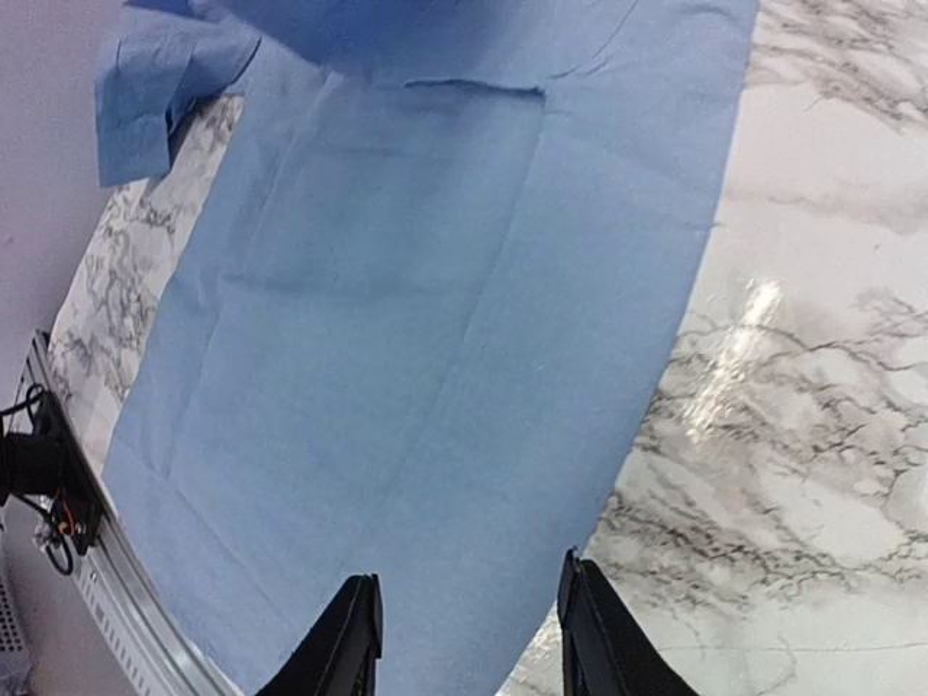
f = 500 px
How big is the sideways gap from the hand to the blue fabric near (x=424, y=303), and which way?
Around 1.4 centimeters to the left.
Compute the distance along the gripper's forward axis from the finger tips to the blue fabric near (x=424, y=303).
Estimated 17.1 centimeters.
